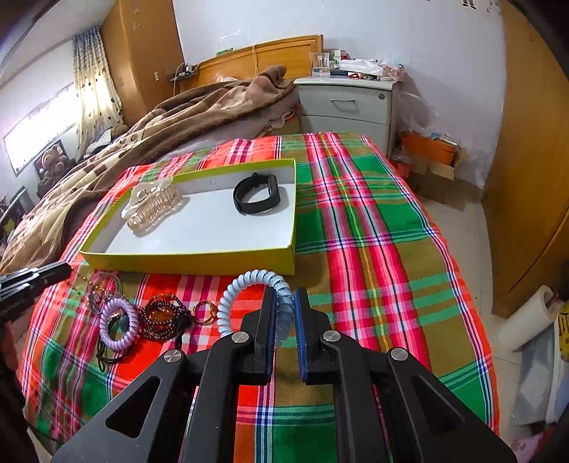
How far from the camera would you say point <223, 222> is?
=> About 236 mm from the camera.
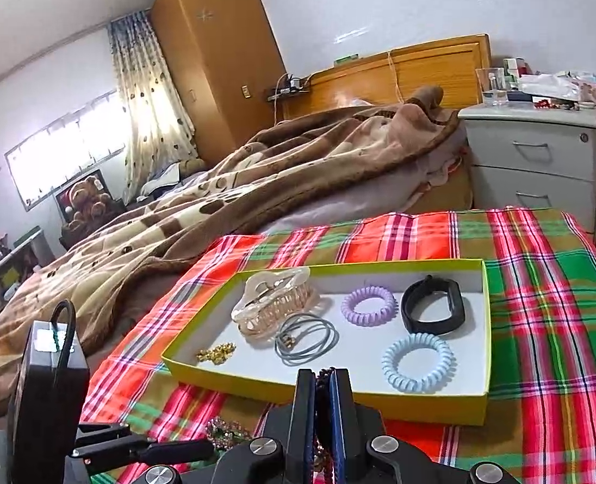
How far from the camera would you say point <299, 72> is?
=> About 2046 mm from the camera.
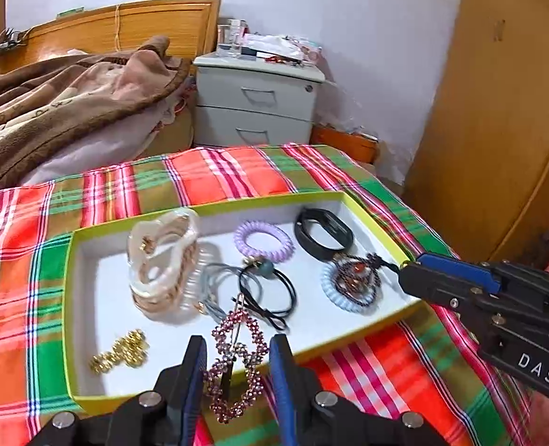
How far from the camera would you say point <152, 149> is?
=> About 713 mm from the camera.
